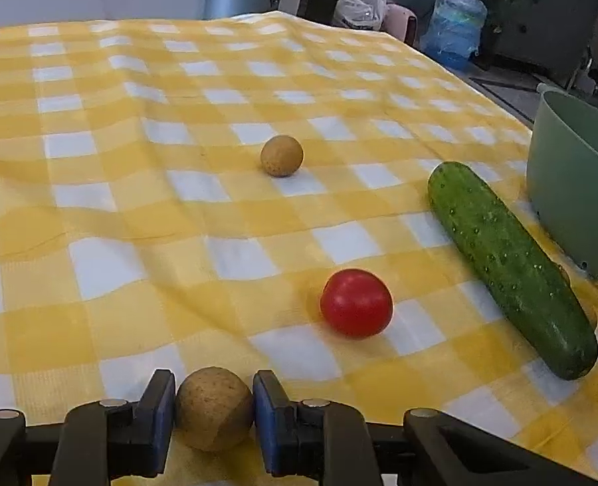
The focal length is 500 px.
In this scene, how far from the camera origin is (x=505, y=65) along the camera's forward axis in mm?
2690

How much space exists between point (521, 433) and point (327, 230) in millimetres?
140

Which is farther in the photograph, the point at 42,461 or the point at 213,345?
the point at 213,345

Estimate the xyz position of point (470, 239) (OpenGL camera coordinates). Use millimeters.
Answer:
(95, 3, -263)

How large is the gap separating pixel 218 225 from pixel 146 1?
1524 millimetres

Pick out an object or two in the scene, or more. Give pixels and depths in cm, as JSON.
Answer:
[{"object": "small tan round fruit", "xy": [214, 406], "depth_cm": 13.0}, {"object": "cucumber", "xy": [509, 266], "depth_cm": 24.1}, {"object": "red tomato", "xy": [357, 302], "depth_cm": 19.8}, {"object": "green bowl", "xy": [595, 195], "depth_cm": 27.5}]

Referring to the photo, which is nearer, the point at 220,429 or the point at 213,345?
the point at 220,429

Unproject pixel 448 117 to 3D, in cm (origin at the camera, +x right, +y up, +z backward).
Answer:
(14.7, 12.1, -45.9)

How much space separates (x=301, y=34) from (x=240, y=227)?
0.383 m

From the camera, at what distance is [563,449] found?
0.618 feet

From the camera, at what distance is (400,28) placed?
2.043 m

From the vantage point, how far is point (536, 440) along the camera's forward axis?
188mm

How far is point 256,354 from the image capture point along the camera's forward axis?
0.603ft

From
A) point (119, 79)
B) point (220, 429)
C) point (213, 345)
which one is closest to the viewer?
point (220, 429)

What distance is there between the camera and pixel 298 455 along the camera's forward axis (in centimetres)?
10.0

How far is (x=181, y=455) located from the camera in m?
0.144

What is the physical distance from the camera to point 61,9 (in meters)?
1.319

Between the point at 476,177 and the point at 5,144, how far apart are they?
0.278 meters
